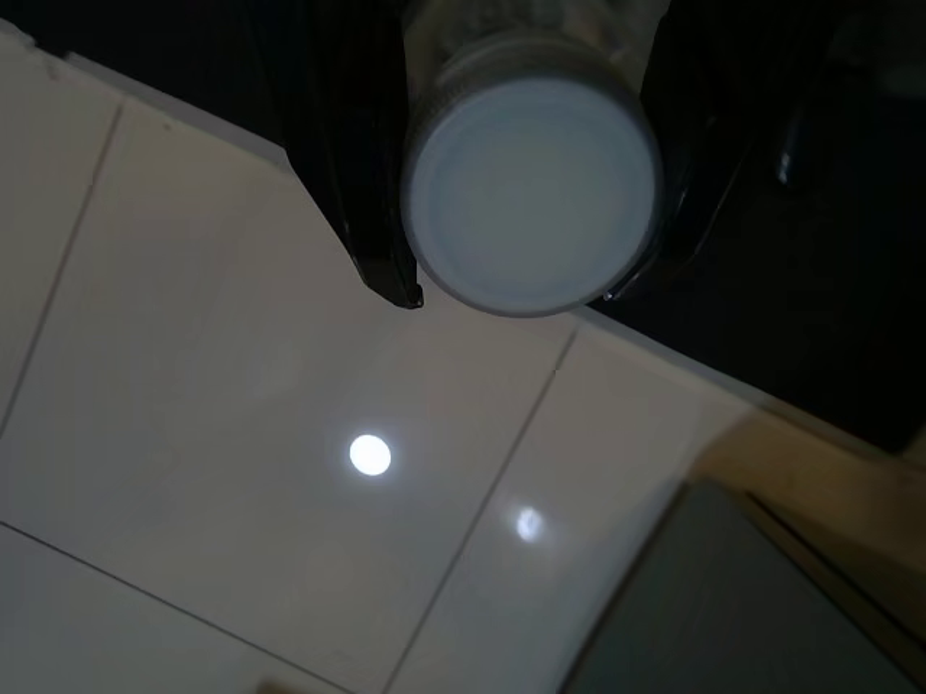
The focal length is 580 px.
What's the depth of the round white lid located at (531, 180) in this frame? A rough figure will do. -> 7 cm
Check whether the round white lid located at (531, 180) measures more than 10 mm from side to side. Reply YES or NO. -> YES
